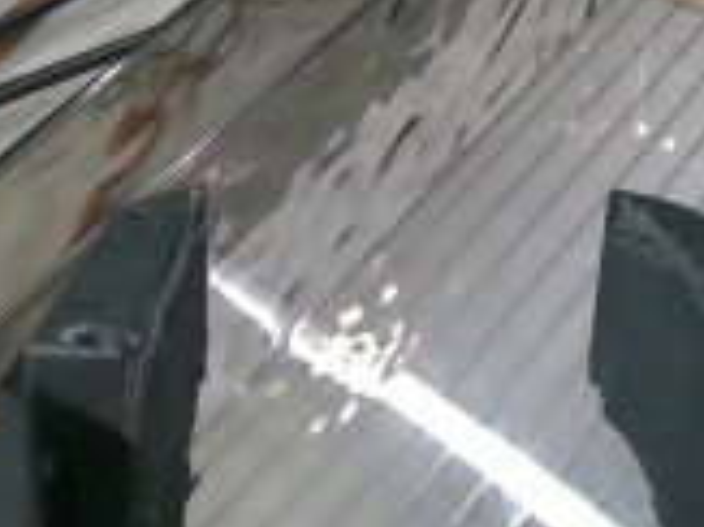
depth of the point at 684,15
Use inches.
About 10.8 inches
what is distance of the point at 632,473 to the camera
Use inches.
About 8.1 inches
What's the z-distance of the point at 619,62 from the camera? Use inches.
About 10.5 inches
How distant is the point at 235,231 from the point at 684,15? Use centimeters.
About 15.9 centimeters
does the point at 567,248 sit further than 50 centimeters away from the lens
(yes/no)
No
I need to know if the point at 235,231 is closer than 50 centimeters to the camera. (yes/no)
Yes
